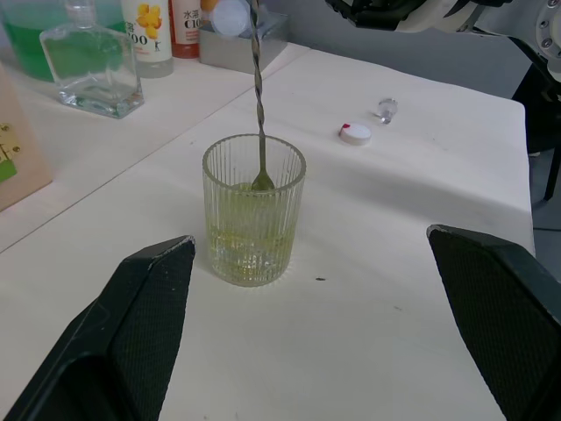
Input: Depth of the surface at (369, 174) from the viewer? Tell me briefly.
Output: 385 mm from the camera.
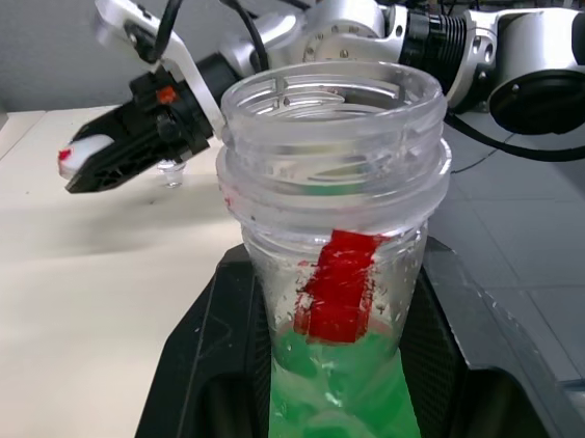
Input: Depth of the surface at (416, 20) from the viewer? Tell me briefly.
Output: 278 mm from the camera.
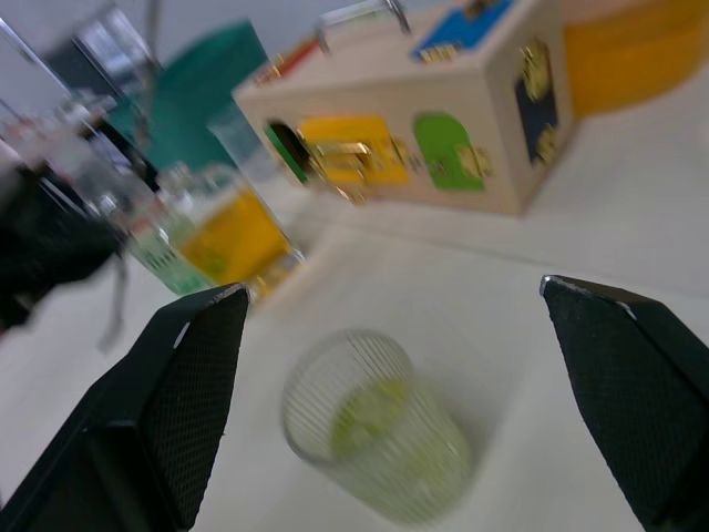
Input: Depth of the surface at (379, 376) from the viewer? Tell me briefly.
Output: 232 mm from the camera.
